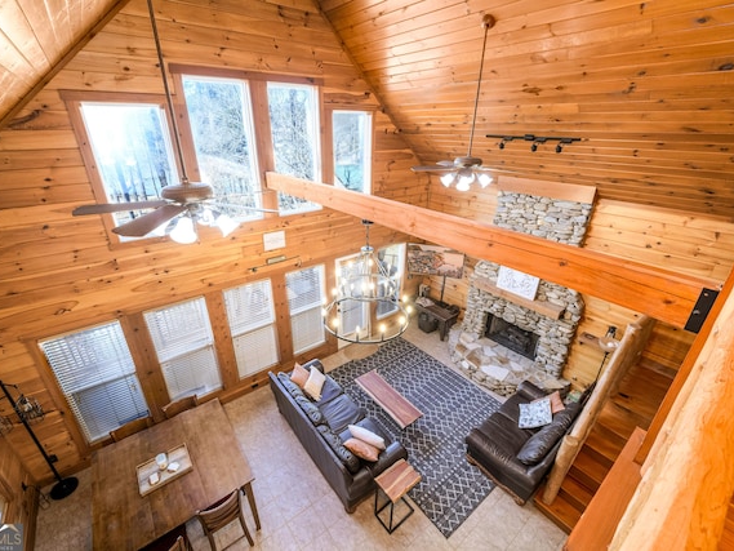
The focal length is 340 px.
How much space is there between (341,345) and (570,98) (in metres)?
5.46

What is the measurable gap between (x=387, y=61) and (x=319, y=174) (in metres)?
1.89

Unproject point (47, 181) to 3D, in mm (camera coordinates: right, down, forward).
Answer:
(-3441, -1012, 3469)

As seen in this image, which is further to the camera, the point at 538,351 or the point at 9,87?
the point at 538,351

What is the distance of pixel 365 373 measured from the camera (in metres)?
6.48

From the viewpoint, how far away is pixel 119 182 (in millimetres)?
3953

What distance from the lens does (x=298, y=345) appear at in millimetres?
6476

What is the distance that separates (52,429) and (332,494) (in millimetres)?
3767

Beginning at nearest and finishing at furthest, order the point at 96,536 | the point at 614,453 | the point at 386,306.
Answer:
the point at 96,536 < the point at 614,453 < the point at 386,306

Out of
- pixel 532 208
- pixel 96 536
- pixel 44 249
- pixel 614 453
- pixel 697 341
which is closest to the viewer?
pixel 697 341

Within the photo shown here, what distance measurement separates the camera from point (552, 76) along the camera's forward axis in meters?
3.53

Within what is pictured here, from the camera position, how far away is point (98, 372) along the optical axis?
442 centimetres

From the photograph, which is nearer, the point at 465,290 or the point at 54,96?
the point at 54,96

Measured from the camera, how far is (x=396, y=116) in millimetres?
5925

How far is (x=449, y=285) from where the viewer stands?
7.97m

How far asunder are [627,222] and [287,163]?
16.6 feet

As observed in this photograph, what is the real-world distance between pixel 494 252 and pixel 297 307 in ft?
14.6

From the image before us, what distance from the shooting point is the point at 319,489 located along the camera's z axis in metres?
4.47

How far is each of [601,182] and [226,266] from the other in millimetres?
5519

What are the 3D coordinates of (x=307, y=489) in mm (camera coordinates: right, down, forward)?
(-802, 2855, 4459)

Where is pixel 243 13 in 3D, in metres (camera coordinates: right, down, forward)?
(-1.53, -3.22, 4.07)

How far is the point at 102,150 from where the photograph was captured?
148 inches

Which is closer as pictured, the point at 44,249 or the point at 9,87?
the point at 9,87
